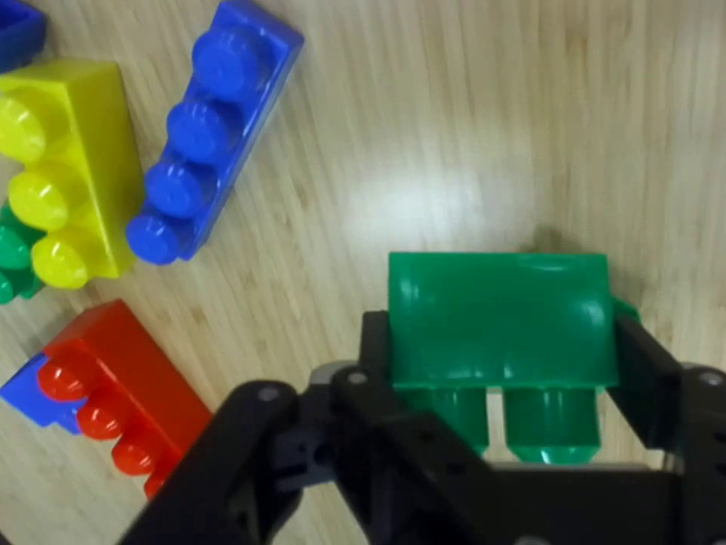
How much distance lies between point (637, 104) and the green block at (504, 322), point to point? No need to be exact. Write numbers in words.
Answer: One hundred thirty-four millimetres
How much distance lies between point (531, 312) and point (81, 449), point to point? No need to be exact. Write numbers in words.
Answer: Four hundred forty-one millimetres
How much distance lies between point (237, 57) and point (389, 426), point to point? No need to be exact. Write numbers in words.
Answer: One hundred sixty-six millimetres
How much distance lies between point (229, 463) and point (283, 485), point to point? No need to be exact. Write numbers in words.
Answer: Twenty-five millimetres
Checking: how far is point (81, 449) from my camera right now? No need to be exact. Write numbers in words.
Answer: Four hundred sixty-eight millimetres
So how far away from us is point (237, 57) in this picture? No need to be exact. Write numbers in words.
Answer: Two hundred twelve millimetres
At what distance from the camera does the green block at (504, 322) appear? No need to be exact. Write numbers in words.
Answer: One hundred forty-nine millimetres
